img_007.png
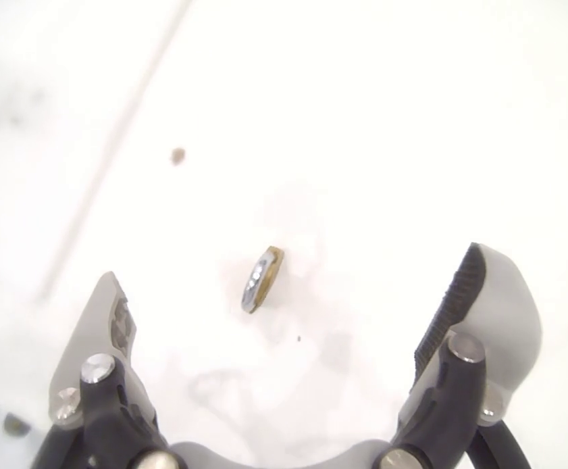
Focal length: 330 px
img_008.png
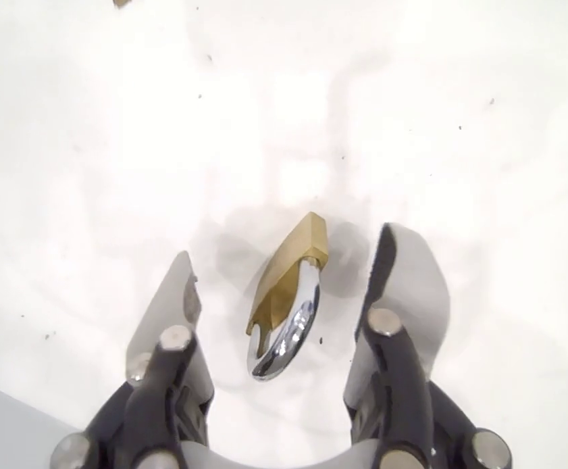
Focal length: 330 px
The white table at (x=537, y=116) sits 11 cm from the camera.
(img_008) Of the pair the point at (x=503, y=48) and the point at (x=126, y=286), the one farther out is the point at (x=126, y=286).
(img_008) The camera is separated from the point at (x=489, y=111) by 11 cm.
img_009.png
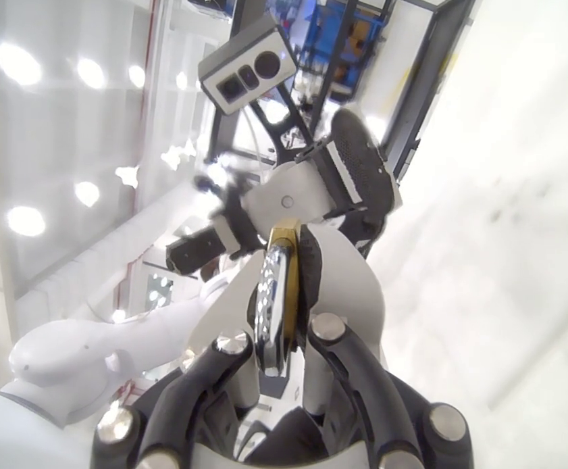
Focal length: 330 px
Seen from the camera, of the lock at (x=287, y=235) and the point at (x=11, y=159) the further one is the point at (x=11, y=159).
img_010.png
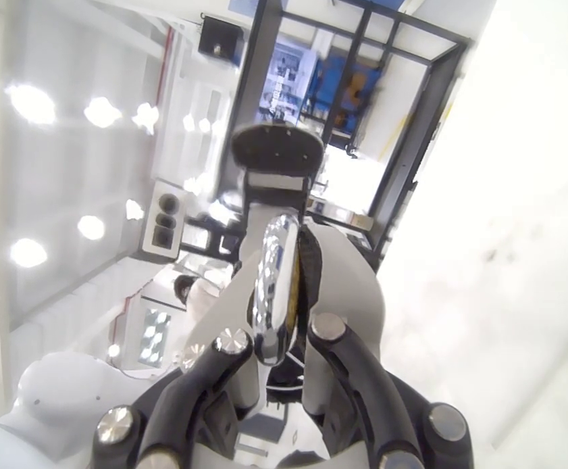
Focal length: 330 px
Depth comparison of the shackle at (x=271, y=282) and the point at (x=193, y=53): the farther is the point at (x=193, y=53).
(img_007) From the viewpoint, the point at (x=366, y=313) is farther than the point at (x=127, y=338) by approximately 13 cm.
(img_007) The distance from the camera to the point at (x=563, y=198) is 22 cm.
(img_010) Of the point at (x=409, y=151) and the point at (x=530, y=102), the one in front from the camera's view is the point at (x=530, y=102).
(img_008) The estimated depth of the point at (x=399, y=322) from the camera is 7 cm.
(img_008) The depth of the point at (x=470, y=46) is 11 cm.
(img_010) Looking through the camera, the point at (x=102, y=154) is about 461 cm away.
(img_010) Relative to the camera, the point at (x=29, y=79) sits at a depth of 341 cm.
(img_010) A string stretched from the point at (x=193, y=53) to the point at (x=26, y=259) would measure 372 cm.
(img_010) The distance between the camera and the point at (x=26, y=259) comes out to 385 cm.
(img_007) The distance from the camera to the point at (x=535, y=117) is 23 cm.
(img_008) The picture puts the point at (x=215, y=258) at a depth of 15 cm.
